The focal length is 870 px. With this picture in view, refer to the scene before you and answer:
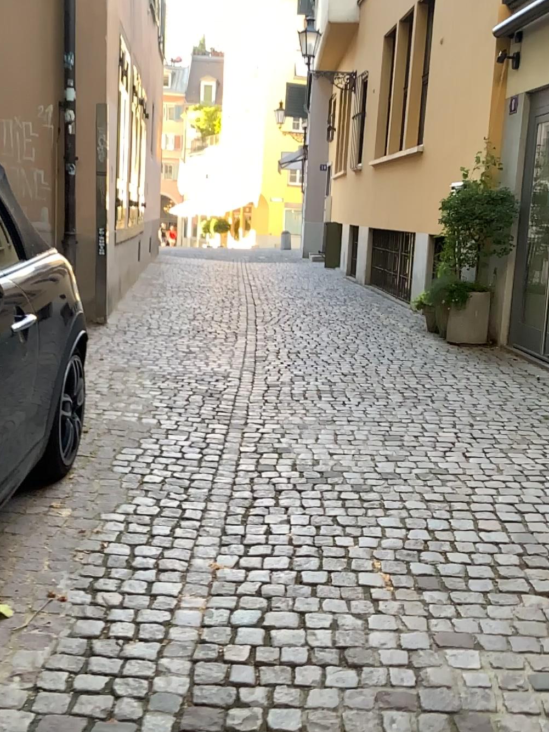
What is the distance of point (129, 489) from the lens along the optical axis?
12.8 feet

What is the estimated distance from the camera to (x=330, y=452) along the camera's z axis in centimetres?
456

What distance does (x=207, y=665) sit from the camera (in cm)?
248

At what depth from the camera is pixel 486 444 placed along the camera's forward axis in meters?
4.72

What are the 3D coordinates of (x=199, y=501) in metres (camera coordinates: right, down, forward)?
(-0.32, 0.59, 3.81)

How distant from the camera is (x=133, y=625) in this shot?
2.69 meters

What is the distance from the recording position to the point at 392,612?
9.21 feet

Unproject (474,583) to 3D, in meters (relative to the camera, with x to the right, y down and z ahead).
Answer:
(0.69, 0.75, 3.02)

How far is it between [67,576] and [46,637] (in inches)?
16.5

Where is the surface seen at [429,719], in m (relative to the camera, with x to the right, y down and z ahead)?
(0.39, 0.89, 2.24)

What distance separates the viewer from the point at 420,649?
2.58 metres

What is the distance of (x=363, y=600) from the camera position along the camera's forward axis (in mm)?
2900

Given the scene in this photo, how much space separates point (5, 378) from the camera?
2.74 meters
